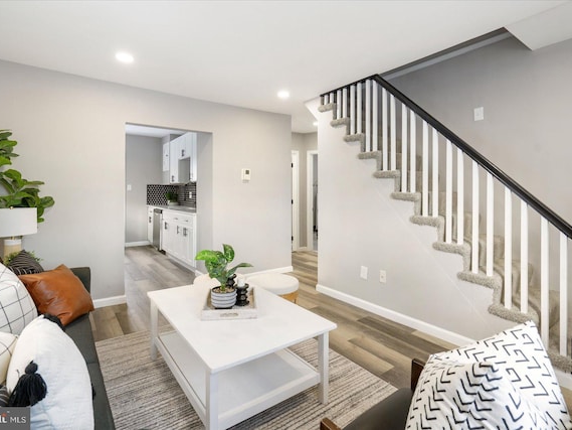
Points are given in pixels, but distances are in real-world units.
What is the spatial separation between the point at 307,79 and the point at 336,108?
0.53 metres

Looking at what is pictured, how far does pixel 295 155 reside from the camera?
5975mm

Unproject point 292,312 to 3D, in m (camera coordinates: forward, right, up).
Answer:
(1.82, 0.04, -0.59)

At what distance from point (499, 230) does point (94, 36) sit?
3.84 m

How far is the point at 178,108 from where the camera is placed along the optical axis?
3587 mm

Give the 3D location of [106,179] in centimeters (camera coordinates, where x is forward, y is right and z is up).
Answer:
(317, -191, 37)

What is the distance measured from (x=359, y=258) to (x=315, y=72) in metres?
1.96

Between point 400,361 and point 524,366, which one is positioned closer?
point 524,366

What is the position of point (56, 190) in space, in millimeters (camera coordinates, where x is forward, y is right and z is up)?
(2907, -2238, 235)

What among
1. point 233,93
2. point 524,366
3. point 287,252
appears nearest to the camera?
point 524,366

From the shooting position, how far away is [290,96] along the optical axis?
12.0 ft

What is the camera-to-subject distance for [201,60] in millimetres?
2683

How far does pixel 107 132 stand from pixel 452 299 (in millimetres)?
3661

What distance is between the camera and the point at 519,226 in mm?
2732

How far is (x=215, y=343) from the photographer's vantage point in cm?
144

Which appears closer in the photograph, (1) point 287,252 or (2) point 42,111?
(2) point 42,111

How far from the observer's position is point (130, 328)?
8.69 feet

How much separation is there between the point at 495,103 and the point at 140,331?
12.7 ft

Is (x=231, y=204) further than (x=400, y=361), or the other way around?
(x=231, y=204)

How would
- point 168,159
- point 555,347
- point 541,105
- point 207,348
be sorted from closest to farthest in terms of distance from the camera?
point 207,348 → point 555,347 → point 541,105 → point 168,159

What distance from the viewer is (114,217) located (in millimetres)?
3232

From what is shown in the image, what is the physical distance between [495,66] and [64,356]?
12.4ft

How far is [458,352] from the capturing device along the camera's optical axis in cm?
91
